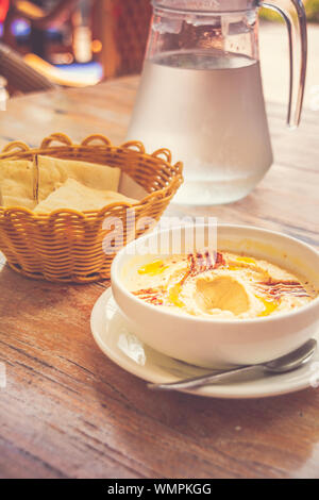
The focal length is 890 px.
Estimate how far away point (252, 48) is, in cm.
80.9
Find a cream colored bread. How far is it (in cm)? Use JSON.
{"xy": [80, 198], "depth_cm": 72.9}
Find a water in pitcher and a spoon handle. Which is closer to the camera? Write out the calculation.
Water in pitcher: pixel (205, 121), depth ≈ 79.5 cm
Spoon handle: pixel (202, 379), depth ≈ 54.5 cm
Compare the depths: 54.5 < 79.5
Answer: spoon handle
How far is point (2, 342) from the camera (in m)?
0.629
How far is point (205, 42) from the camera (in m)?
0.786
